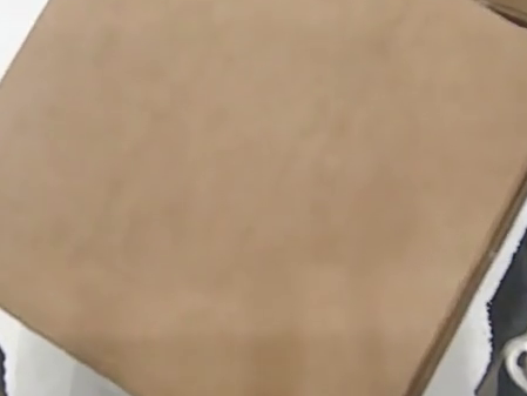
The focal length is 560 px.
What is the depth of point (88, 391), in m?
0.16
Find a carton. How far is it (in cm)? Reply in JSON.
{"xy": [275, 142], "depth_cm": 9.5}
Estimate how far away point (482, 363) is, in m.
0.16
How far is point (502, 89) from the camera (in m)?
0.09
